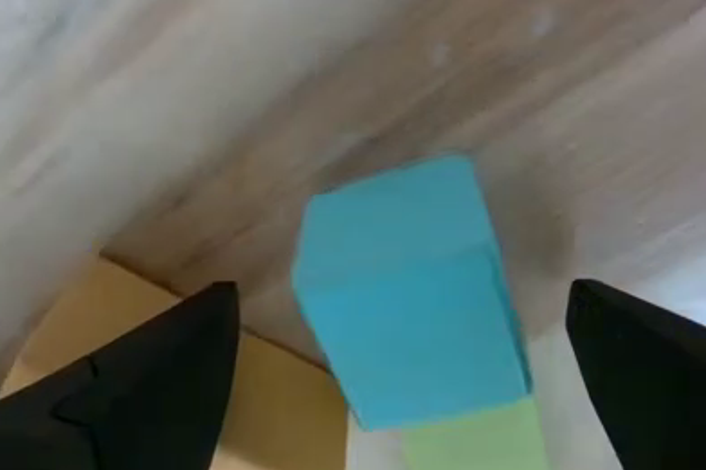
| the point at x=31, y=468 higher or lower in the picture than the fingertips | lower |
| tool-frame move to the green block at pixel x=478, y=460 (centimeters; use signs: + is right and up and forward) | [2.1, -5.0, 1.5] |
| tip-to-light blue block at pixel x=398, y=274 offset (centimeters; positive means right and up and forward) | [-0.3, 1.8, -2.2] |
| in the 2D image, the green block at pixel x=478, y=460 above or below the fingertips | below |
